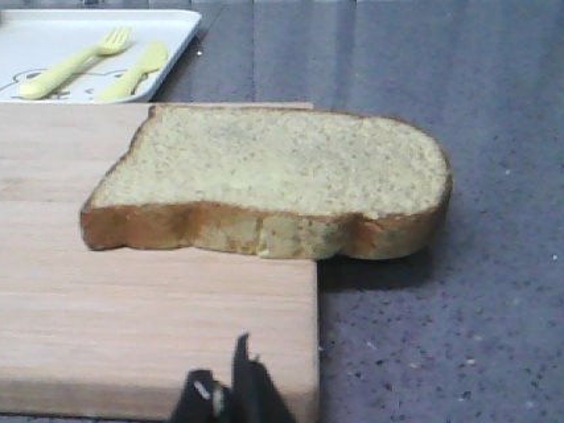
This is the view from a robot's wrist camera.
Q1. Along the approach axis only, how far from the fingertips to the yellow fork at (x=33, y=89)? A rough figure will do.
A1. 36 cm

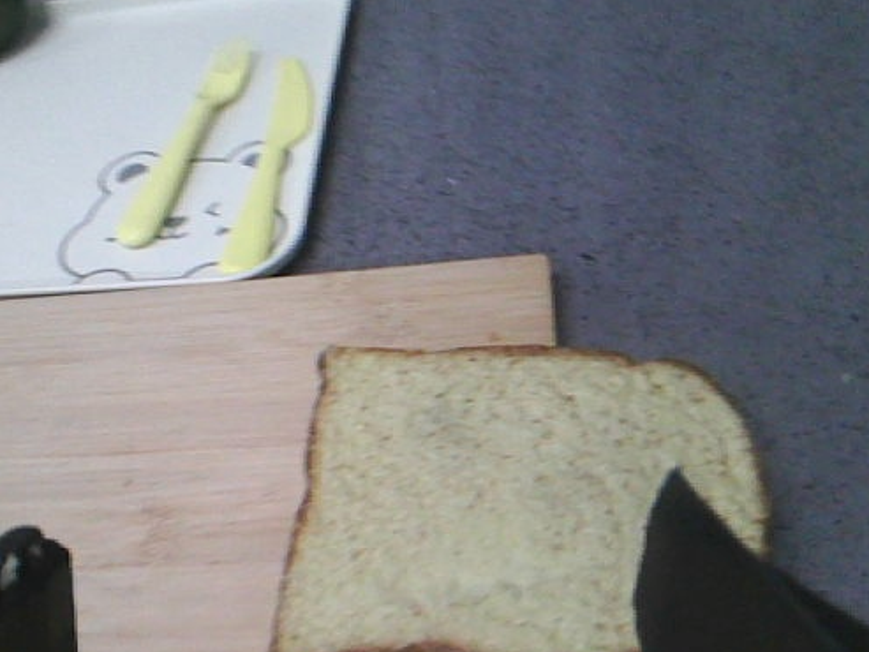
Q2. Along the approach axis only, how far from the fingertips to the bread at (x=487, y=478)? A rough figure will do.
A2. 15 cm

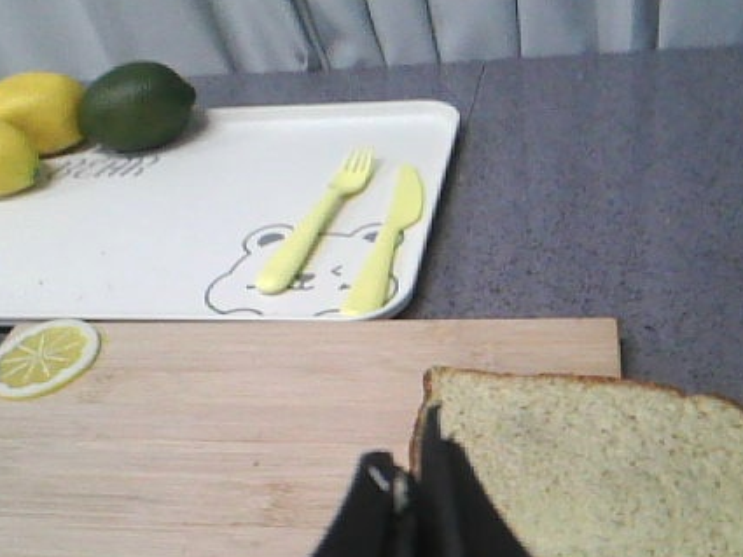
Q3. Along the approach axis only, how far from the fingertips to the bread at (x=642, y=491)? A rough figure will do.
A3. 17 cm

